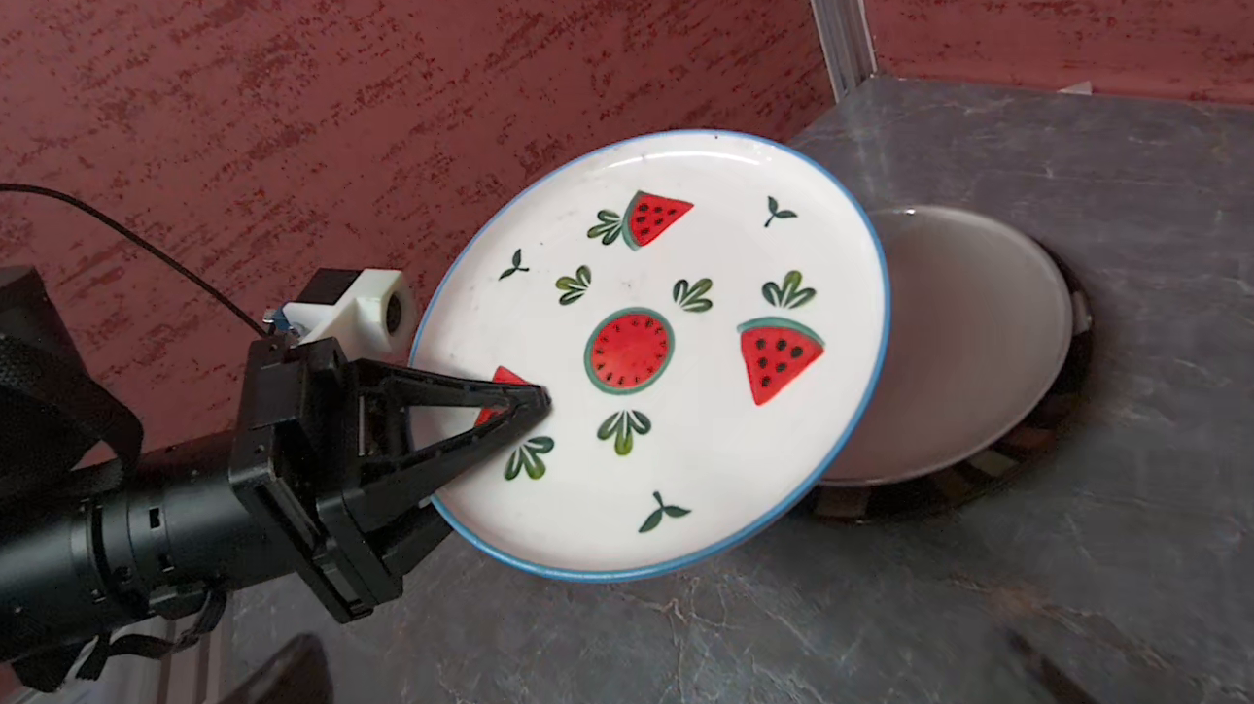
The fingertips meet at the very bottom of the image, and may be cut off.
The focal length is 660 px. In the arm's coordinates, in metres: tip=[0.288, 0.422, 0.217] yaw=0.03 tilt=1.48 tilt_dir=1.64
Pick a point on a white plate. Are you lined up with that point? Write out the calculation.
White plate: pixel (622, 311)
Going straight down, the gripper lands: below the picture
Gap right in the picture ≈ -0.032 m
Gap up in the picture ≈ 0.192 m
Picture right, in the arm's axes = (cos(yaw), sin(yaw)) = (cos(0.03), sin(0.03)) = (1.000, 0.030)
Picture up, in the arm's axes = (-sin(yaw), cos(yaw)) = (-0.030, 1.000)
Move = gap right × picture right + gap up × picture up = -0.032 × (1.000, 0.030) + 0.192 × (-0.030, 1.000) = (-0.038, 0.191) m
New position = tip + move = (0.288, 0.422) + (-0.038, 0.191) = (0.250, 0.613) m
Distance to move = √((-0.038)² + 0.191²) = 0.195 m
Lined up (within 0.02 m)? 0.195 ≥ 0.02, so no
